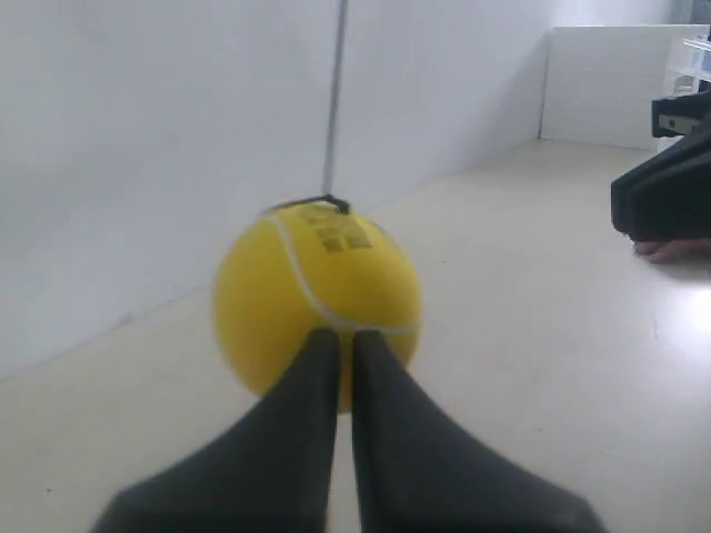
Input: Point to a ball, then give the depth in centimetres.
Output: column 318, row 290, 13cm
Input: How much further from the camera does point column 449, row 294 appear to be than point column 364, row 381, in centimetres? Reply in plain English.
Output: It's 44cm farther away.
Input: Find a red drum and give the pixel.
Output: I can't tell, because I don't see any red drum.
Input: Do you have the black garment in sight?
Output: No.
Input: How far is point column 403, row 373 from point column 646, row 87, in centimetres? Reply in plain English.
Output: ~116cm
